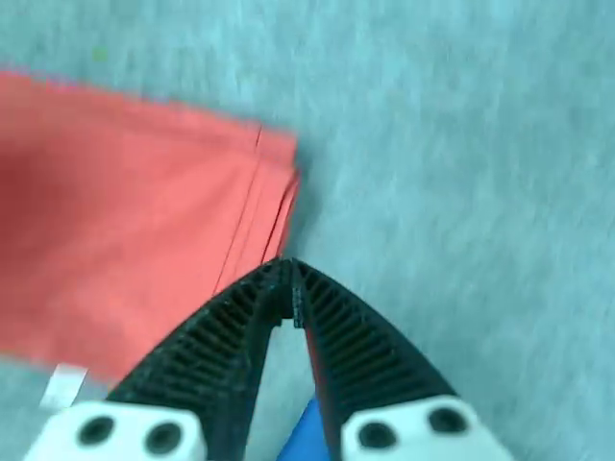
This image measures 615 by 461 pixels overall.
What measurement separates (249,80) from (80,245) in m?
0.12

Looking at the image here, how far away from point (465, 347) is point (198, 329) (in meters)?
0.21

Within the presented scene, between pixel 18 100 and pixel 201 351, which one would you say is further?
pixel 18 100

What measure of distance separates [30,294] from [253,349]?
0.19 metres

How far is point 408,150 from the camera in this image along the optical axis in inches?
9.29

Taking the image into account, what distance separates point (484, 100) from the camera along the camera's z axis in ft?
0.77

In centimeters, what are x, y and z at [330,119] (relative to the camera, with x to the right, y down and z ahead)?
(1.5, -5.5, 23.0)

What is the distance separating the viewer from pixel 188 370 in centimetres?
9.0

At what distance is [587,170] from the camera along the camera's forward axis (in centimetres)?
24.6

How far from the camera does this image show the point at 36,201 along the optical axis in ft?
0.75

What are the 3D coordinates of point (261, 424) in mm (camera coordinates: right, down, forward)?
(-25, 122, 265)

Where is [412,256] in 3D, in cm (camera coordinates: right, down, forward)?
(6.3, 1.9, 24.8)

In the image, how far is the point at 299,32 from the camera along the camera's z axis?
219 millimetres

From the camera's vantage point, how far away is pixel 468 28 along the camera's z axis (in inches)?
8.88

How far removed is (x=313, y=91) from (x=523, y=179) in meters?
0.13

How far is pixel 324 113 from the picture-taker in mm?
229

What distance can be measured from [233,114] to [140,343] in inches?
5.43

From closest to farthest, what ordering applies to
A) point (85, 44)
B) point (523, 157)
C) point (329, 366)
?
point (329, 366)
point (85, 44)
point (523, 157)

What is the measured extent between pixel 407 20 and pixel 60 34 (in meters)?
0.17

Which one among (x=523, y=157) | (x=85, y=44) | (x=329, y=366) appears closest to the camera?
(x=329, y=366)

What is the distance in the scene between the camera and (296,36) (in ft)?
0.72

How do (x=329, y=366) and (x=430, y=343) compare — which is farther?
(x=430, y=343)

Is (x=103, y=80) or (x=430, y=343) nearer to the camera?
(x=103, y=80)
